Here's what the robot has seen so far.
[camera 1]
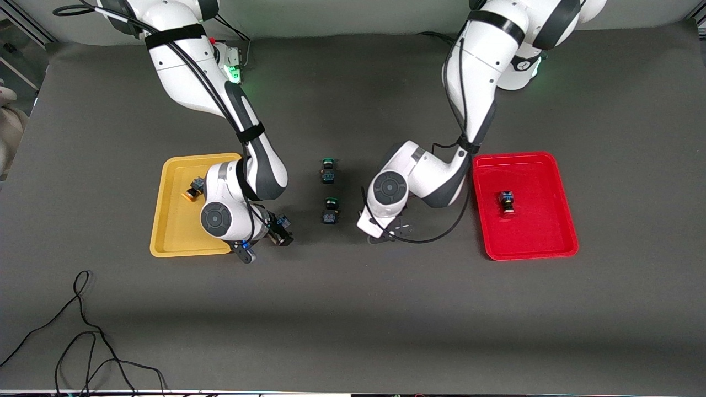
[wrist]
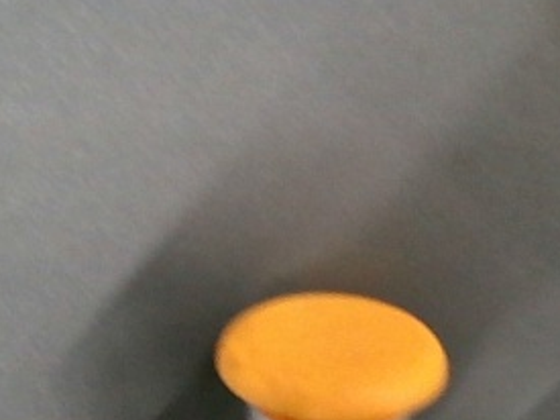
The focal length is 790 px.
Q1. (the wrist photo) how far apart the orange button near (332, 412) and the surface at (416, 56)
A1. ~2.5 inches

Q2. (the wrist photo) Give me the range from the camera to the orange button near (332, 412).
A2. ~4.9 inches

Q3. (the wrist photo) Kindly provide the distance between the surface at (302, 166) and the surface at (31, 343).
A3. ~2.4 inches

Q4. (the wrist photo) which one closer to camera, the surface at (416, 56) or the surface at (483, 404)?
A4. the surface at (416, 56)

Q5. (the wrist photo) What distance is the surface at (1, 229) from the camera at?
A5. ~5.7 inches

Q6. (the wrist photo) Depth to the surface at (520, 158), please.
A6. ~5.7 inches

